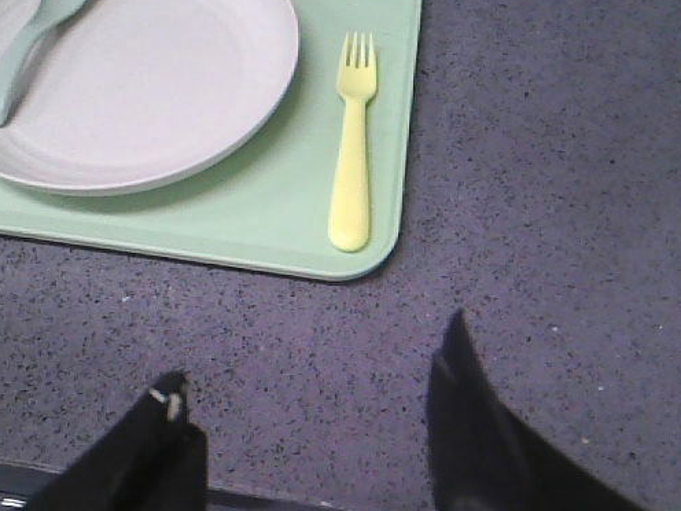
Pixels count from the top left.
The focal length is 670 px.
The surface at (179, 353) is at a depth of 0.332 m.
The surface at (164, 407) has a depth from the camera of 0.097 m.
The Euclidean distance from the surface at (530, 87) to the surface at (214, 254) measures 0.229 m.
